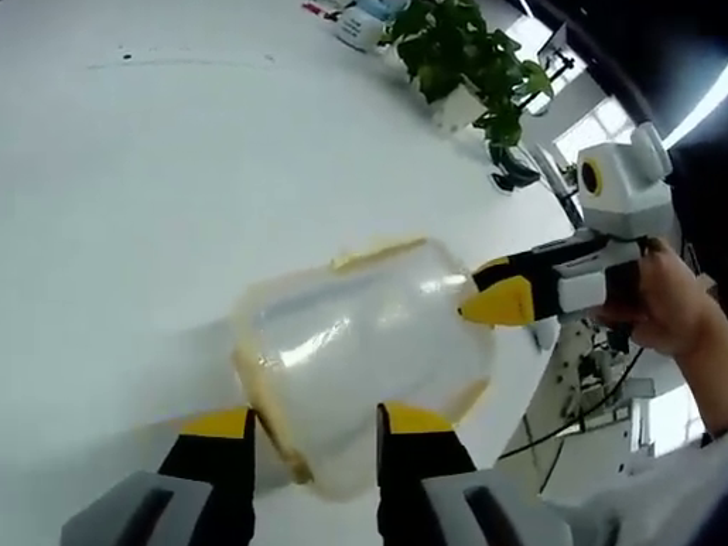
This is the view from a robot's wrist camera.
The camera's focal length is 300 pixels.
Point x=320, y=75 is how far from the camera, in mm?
392
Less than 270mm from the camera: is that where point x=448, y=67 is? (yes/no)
No
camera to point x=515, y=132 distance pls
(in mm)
517
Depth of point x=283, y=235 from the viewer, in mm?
229
